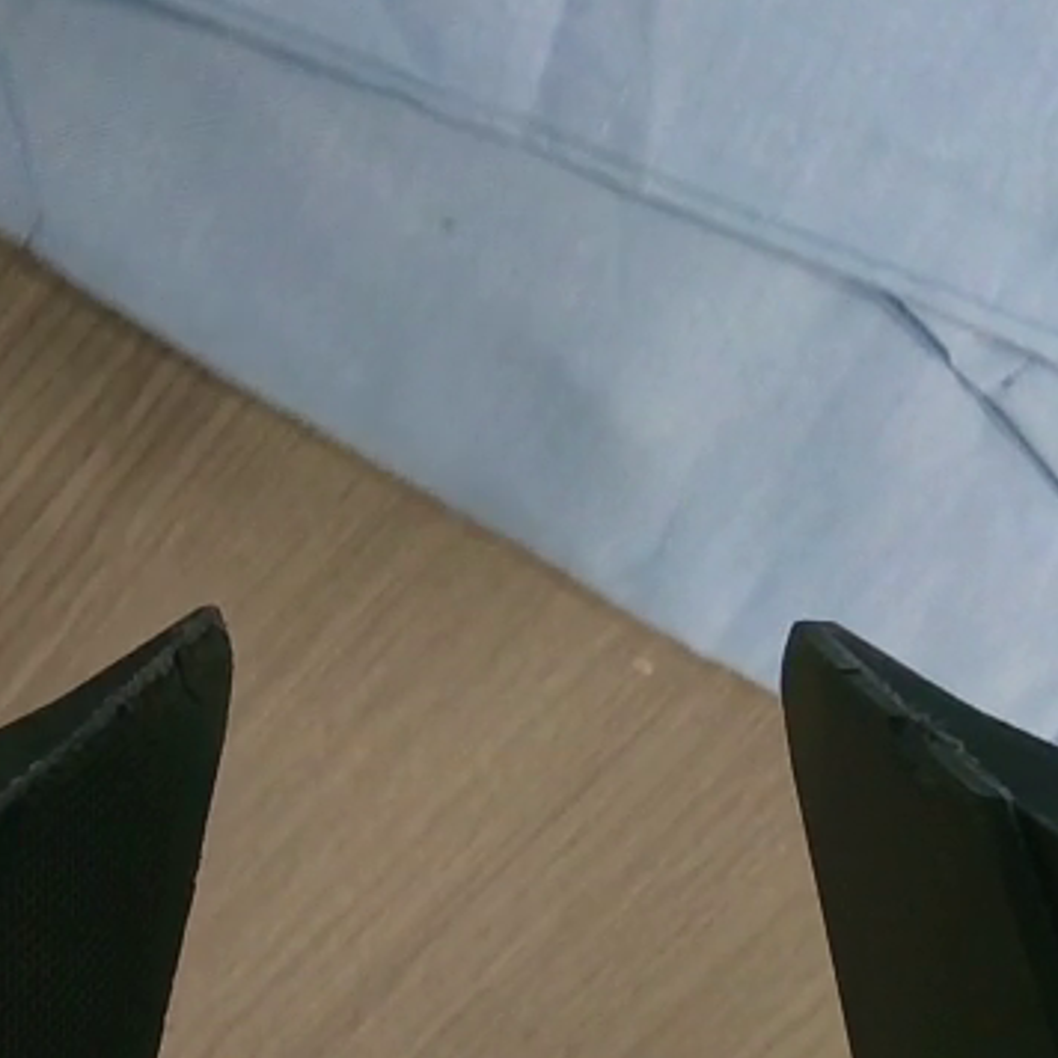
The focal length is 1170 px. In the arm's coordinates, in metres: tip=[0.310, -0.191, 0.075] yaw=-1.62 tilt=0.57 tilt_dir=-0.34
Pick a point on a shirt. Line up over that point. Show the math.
Shirt: pixel (780, 135)
Spot straight below the gripper: (459, 491)
Gap right in the picture ≈ 0.049 m
Gap up in the picture ≈ 0.059 m
Picture right, in the arm's axes = (cos(yaw), sin(yaw)) = (cos(-1.62), sin(-1.62)) = (-0.049, -0.999)
Picture up, in the arm's axes = (-sin(yaw), cos(yaw)) = (0.999, -0.049)
Move = gap right × picture right + gap up × picture up = 0.049 × (-0.049, -0.999) + 0.059 × (0.999, -0.049) = (0.057, -0.052) m
Target = tip + move = (0.310, -0.191) + (0.057, -0.052) = (0.367, -0.243) m
Length of the move = √(0.057² + (-0.052)²) = 0.077 m
Lined up before moving (within 0.02 m)? 0.077 ≥ 0.02, so no
